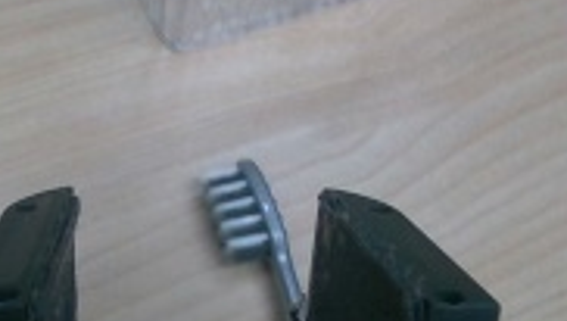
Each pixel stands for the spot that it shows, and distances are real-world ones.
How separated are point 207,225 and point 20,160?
59 millimetres

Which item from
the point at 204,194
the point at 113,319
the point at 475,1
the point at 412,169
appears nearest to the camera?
the point at 113,319

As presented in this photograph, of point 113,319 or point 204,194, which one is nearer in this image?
point 113,319

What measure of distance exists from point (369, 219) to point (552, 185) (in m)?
0.151

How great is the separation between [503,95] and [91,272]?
148mm

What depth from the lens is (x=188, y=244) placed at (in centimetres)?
19.1

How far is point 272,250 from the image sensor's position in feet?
0.624

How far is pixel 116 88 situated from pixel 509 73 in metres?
0.132

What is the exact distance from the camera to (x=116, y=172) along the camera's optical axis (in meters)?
0.196

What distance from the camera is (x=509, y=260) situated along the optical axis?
21.6 centimetres

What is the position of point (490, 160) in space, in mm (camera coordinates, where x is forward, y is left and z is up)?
(232, -63, -1)

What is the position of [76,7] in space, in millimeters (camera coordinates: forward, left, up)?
(220, 68, 51)

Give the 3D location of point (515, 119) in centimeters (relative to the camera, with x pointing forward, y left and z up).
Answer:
(24.2, -7.3, 1.2)

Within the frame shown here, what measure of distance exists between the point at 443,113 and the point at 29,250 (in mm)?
176

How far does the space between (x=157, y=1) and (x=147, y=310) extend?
95 millimetres

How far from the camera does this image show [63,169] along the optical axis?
0.192 metres

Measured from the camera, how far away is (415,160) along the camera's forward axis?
225 mm

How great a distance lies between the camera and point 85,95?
206mm

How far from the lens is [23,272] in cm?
7.7

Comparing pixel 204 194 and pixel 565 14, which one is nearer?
pixel 204 194

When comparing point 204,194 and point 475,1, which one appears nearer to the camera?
point 204,194

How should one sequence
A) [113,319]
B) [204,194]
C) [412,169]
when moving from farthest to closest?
[412,169] > [204,194] > [113,319]

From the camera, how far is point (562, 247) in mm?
223
